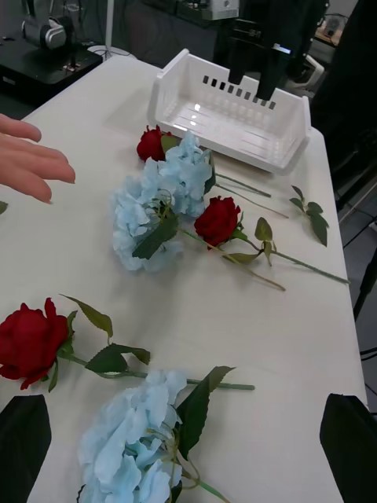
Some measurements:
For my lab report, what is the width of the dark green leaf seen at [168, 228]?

About 2.0 cm across.

